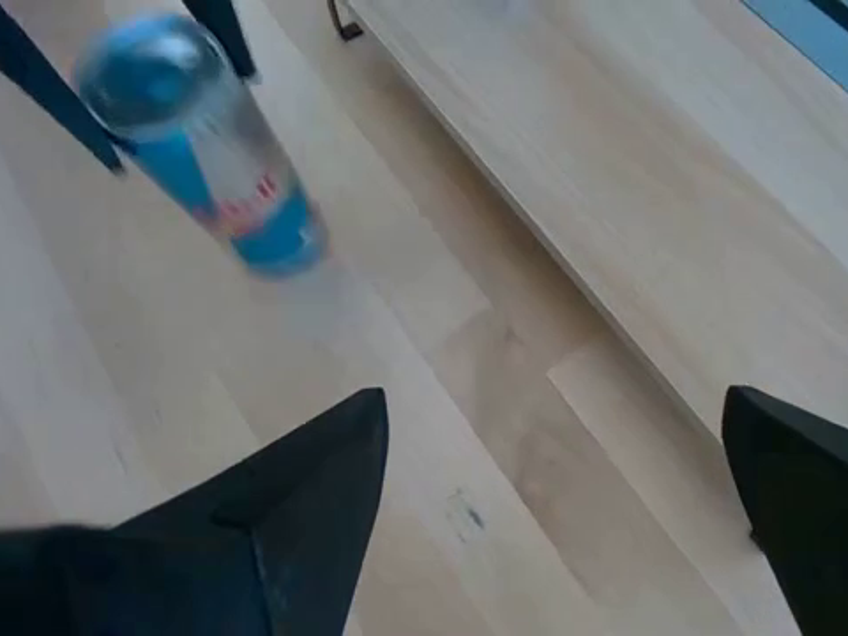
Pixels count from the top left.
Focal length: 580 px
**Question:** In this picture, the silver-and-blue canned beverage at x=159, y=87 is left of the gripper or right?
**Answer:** Left.

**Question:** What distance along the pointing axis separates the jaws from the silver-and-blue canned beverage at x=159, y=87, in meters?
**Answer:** About 0.110 m.

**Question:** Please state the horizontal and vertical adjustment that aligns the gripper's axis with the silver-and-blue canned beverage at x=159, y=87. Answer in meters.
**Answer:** Left by 0.126 m / up by 0.061 m.

